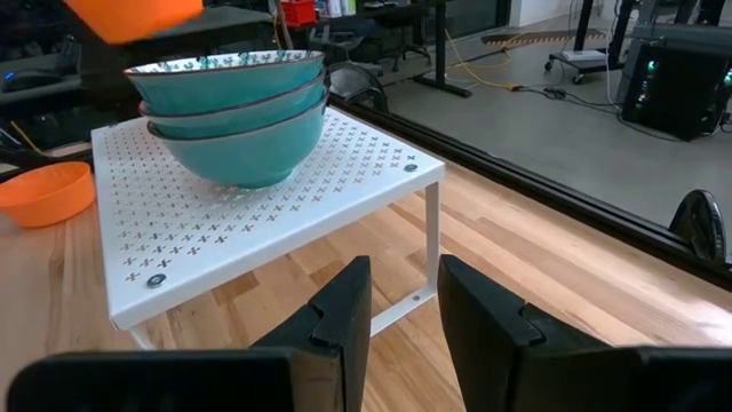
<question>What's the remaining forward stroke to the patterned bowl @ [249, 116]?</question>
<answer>It's 11.3cm.</answer>
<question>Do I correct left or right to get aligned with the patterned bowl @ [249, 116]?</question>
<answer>The answer is left.</answer>
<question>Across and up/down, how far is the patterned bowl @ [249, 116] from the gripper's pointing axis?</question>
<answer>It's 8.0cm left and 3.1cm up.</answer>
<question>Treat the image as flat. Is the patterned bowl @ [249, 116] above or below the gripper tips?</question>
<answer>In the image, the patterned bowl @ [249, 116] is above the gripper tips.</answer>
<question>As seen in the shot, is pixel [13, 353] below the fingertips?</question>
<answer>Yes.</answer>
